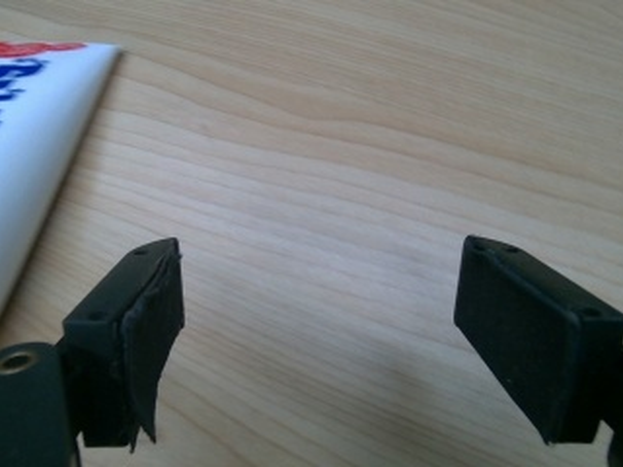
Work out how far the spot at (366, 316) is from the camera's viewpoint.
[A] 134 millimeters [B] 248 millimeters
[A] 134 millimeters
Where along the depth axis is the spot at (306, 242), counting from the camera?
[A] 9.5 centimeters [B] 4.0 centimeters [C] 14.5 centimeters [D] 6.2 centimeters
[C] 14.5 centimeters
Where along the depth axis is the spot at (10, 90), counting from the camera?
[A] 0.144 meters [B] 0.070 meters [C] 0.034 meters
[A] 0.144 meters
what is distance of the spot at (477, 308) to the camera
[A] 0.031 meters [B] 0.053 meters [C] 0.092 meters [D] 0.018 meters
[C] 0.092 meters
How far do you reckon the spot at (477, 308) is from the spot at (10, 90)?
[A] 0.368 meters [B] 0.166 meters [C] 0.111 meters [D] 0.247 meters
[B] 0.166 meters
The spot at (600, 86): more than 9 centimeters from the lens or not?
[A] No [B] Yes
[B] Yes
